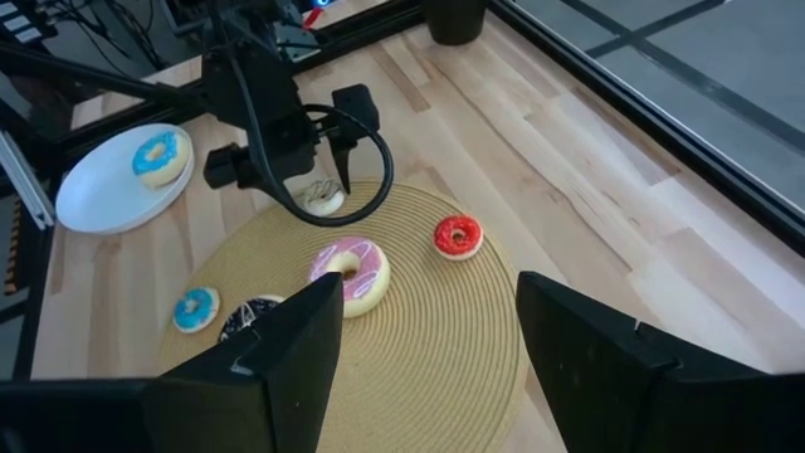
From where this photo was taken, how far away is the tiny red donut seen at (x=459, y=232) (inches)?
16.2 in.
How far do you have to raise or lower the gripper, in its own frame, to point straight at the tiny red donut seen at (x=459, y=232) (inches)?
Down 3.8 in.
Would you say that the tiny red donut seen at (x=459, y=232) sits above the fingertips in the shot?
Yes.
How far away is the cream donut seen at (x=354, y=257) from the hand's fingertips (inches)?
12.0 in.
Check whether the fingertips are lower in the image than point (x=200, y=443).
No.
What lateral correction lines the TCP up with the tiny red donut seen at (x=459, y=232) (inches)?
Right 1.9 in.
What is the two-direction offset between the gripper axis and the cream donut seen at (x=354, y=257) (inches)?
Left 2.3 in / down 4.7 in.
